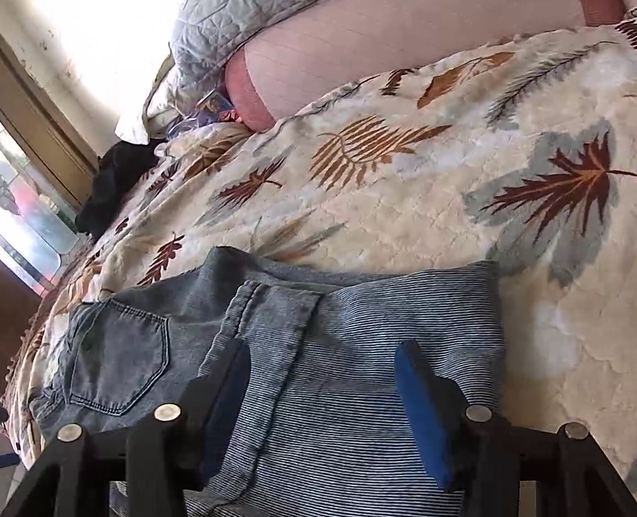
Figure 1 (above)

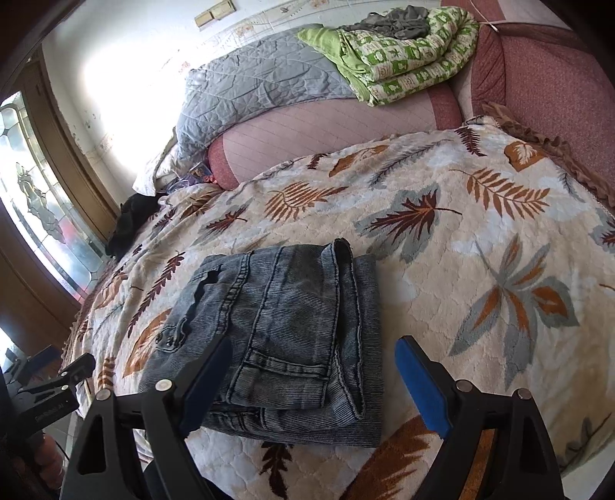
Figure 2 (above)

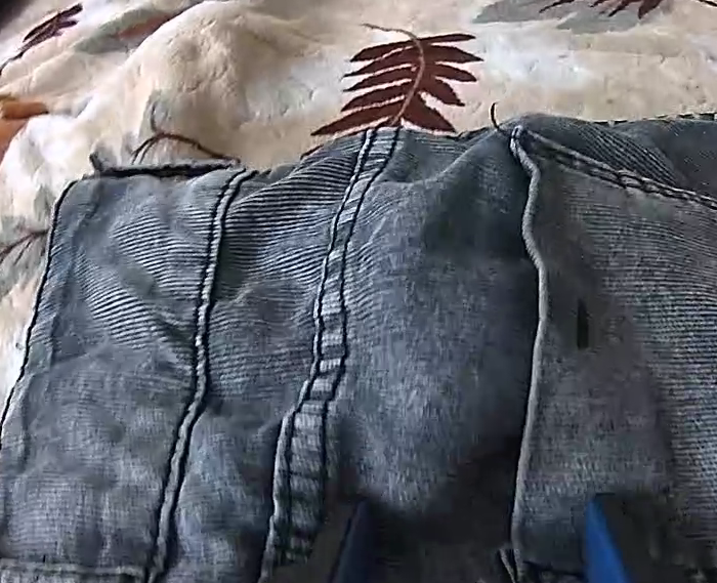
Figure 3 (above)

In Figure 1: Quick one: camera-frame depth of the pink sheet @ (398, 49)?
486 mm

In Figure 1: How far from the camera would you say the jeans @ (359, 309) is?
199 mm

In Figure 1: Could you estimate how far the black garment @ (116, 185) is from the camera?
787 mm

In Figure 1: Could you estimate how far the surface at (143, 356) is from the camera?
257 mm

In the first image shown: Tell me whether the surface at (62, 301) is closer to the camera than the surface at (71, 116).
yes

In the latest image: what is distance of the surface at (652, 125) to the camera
177 mm

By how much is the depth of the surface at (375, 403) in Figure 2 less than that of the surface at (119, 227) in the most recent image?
33 mm

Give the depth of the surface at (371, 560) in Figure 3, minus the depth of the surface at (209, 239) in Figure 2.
-354 mm

